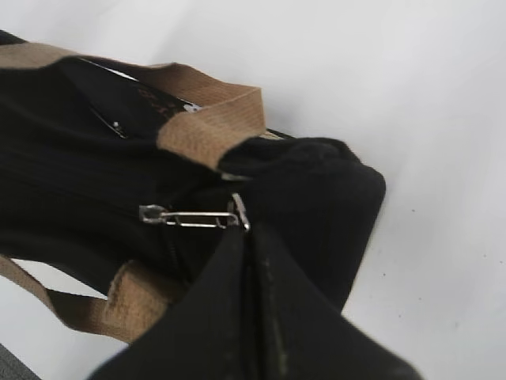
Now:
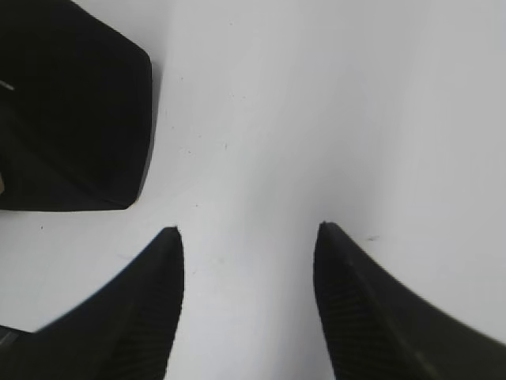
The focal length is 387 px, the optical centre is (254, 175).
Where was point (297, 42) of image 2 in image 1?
out of view
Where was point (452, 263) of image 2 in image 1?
out of view
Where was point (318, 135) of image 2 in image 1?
out of view
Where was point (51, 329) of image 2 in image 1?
on the gripper
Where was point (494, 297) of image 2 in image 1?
out of view
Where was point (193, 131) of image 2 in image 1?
[408, 294]
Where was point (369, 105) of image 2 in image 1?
out of view
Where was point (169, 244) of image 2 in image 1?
on the gripper
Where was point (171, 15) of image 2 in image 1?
[415, 128]
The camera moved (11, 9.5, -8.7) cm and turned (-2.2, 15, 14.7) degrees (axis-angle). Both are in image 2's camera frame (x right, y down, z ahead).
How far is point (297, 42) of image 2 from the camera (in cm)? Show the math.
Same point in image 1: out of view, so can't triangulate
Estimated depth ~ 39.1 cm
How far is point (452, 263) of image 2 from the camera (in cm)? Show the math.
Same point in image 1: out of view, so can't triangulate
Estimated depth ~ 38.2 cm
